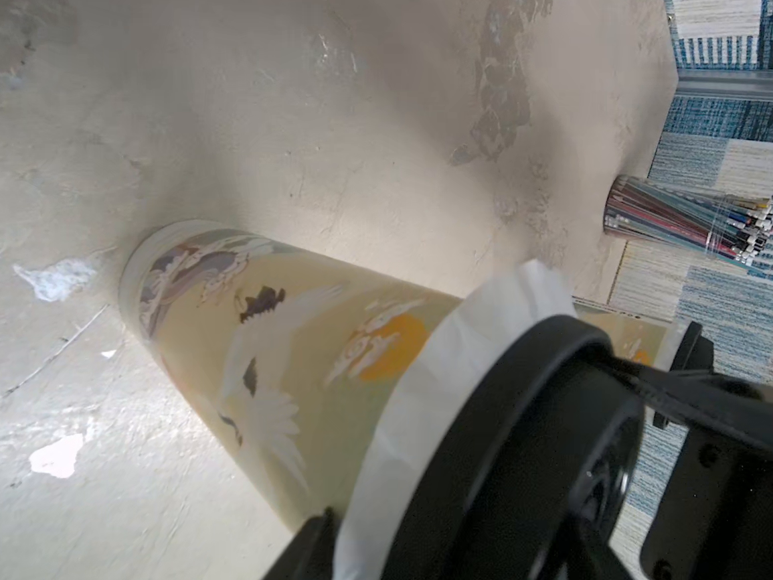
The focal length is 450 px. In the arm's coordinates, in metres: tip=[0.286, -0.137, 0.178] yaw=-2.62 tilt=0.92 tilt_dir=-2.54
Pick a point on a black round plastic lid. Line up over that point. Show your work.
Black round plastic lid: at (455, 487)
Spot straight below the gripper: (136, 318)
Error right in the image: about -0.008 m (measured parallel to the ground, though from here the point appears right of the landing spot)
Error up in the image: about 0.026 m (measured parallel to the ground, though from here the point appears below the landing spot)
Image right, in the arm's axes = (cos(yaw), sin(yaw)) = (cos(-2.62), sin(-2.62)) = (-0.867, -0.498)
Image up, in the arm's axes = (-sin(yaw), cos(yaw)) = (0.498, -0.867)
Move = error right * image right + error up * image up = -0.008 * (-0.867, -0.498) + 0.026 * (0.498, -0.867) = (0.020, -0.019) m
New position = tip + move = (0.286, -0.137) + (0.020, -0.019) = (0.306, -0.156) m
Length of the move = sqrt(0.020^2 + (-0.019)^2) = 0.028 m
Lined up already (within 0.02 m)? 0.028 >= 0.02, so no
